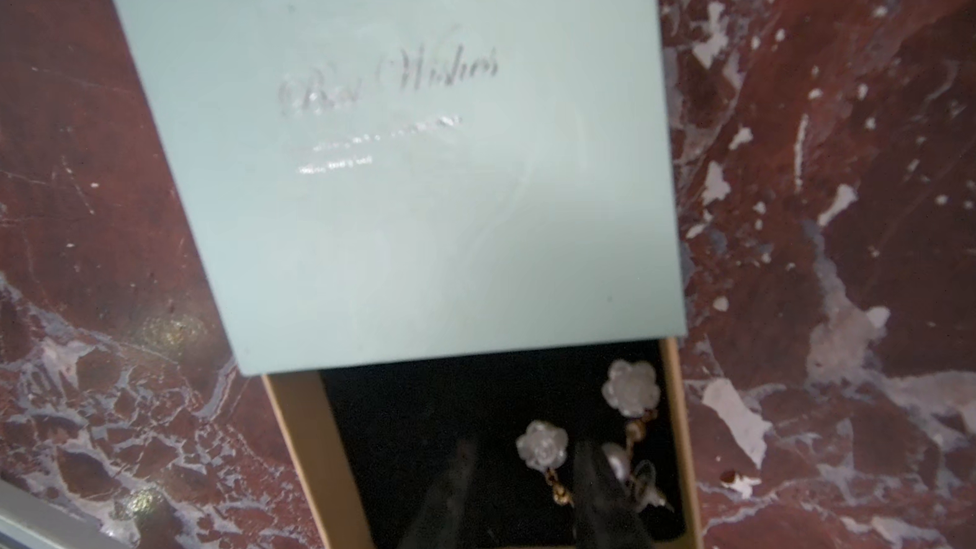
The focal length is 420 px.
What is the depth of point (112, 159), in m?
0.125
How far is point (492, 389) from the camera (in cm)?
9.9
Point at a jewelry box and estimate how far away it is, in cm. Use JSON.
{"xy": [379, 102], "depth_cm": 7.2}
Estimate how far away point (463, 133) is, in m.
0.071
